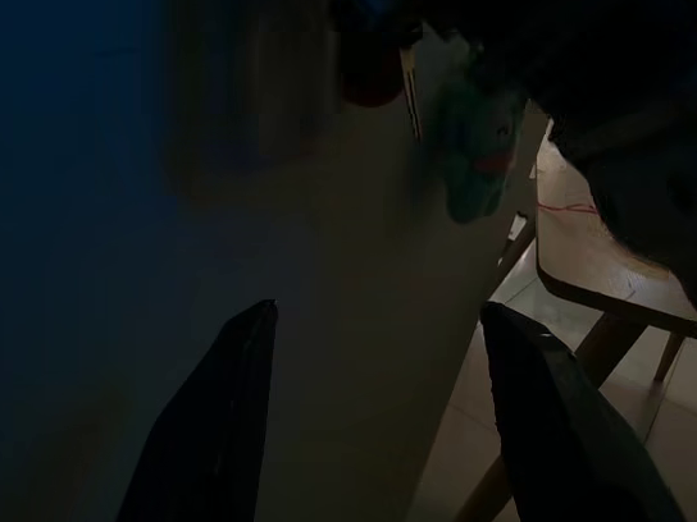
point (545, 339) camera depth ... 88mm.
point (491, 197) z distance from camera ... 346mm.
point (242, 86) camera distance ... 180mm.
line length point (242, 86) to point (545, 339) ... 139mm.
lens-to-point (696, 227) distance ... 130mm.
camera proximity point (664, 198) vs point (508, 173) ... Point (664, 198).
point (610, 470) camera distance ... 66mm.
